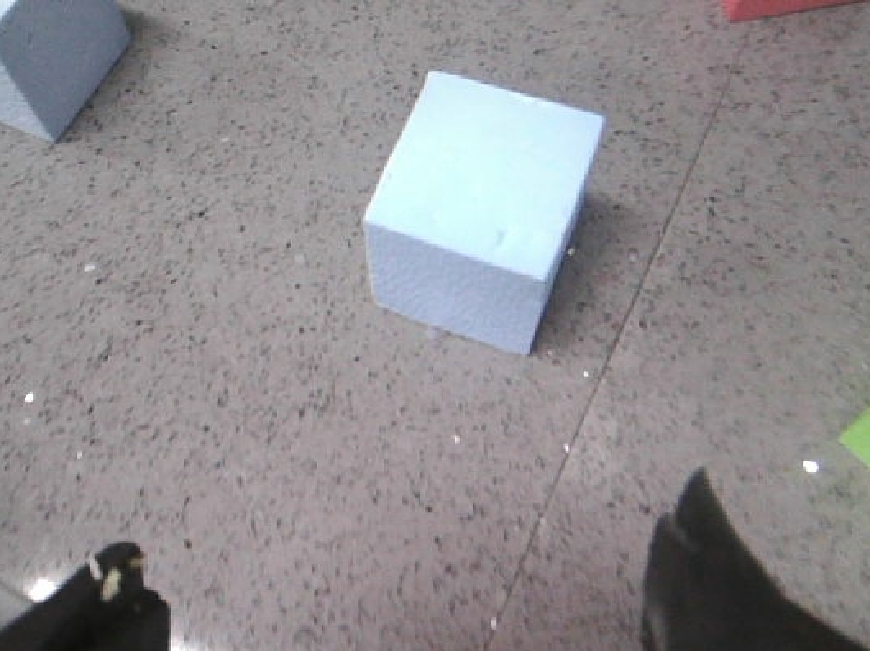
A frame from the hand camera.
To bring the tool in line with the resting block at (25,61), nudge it left.
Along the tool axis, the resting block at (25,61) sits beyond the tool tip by 22.6 cm.
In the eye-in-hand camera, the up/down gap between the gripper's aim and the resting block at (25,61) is 7.4 cm up.
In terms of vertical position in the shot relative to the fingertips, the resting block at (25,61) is further up.
